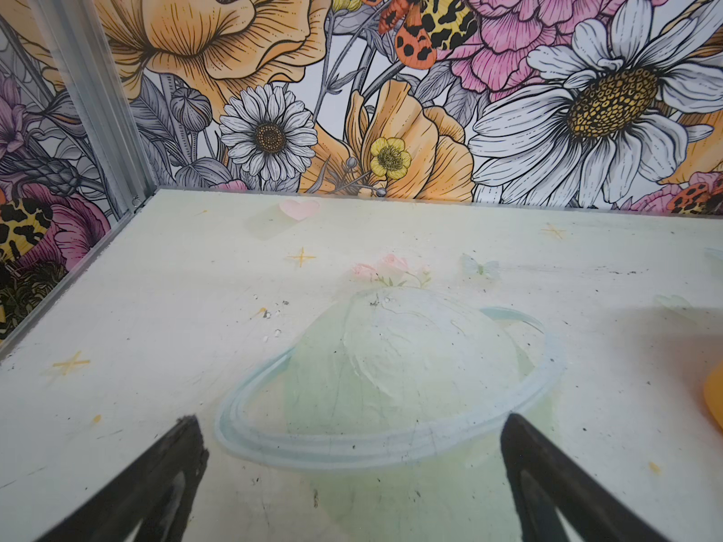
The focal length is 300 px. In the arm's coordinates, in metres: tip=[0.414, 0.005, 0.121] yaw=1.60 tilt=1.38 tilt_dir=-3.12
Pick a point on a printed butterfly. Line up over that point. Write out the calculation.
Printed butterfly: pixel (441, 23)
Going straight down, the gripper lands at: (339, 537)
Error right in the picture ~ 0.096 m
Error up in the picture ~ 0.381 m
Picture right, in the arm's axes = (cos(yaw), sin(yaw)) = (cos(1.60), sin(1.60)) = (-0.029, 1.000)
Picture up, in the arm's axes = (-sin(yaw), cos(yaw)) = (-1.000, -0.029)
Move = error right * picture right + error up * picture up = 0.096 * (-0.029, 1.000) + 0.381 * (-1.000, -0.029) = (-0.384, 0.085) m
Target = tip + move = (0.414, 0.005) + (-0.384, 0.085) = (0.030, 0.090) m
Length of the move = sqrt((-0.384)**2 + 0.085**2) = 0.393 m
Lined up before moving (within 0.02 m)? 0.393 >= 0.02, so no
